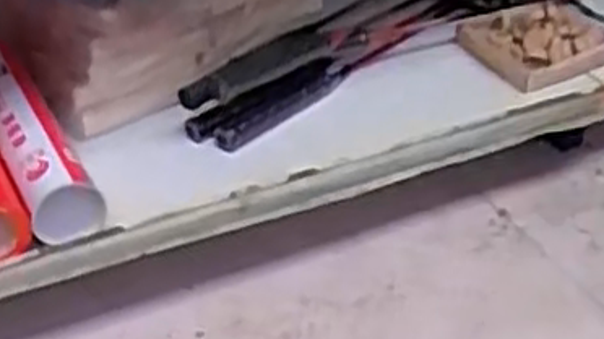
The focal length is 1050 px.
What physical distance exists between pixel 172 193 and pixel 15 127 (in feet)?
0.703

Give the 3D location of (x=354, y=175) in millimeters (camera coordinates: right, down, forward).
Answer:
(52, 7, 1044)

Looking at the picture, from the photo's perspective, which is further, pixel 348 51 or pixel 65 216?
pixel 348 51

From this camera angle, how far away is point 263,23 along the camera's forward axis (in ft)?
3.897

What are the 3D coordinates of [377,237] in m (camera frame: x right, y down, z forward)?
(0.079, 0.071, 1.095)

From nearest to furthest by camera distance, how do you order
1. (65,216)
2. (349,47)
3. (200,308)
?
(65,216) → (200,308) → (349,47)

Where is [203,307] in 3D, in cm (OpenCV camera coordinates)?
(-9.4, 13.2, 99.6)

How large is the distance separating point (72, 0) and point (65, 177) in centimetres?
19.1

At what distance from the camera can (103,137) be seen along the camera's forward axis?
1.108 meters

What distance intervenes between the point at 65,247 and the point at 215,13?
284mm

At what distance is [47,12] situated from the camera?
38.86 inches

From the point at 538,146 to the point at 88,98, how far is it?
52.2 centimetres

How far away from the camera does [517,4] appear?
1.371 meters

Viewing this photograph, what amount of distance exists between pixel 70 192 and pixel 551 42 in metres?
0.657

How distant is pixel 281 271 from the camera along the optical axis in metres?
1.037

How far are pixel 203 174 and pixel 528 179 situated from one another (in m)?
0.436

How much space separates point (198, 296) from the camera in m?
1.011

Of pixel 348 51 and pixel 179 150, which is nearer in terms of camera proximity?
pixel 179 150

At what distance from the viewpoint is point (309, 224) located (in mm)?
1037

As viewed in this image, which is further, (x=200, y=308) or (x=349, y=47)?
(x=349, y=47)

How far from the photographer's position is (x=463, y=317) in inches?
40.20

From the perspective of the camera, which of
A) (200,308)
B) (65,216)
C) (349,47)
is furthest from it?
(349,47)

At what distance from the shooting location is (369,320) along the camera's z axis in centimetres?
99.6
